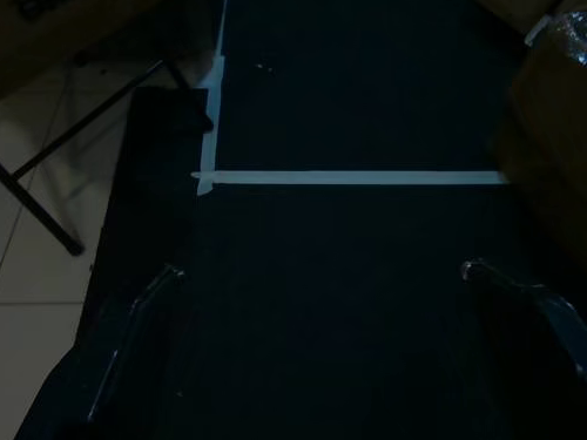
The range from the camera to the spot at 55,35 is 0.607 metres.
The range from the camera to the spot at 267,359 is 0.817 metres.
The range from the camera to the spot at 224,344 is 0.831 metres.
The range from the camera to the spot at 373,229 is 0.969 metres.
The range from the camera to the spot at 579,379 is 0.069 metres.
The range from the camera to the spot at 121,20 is 0.681 metres.
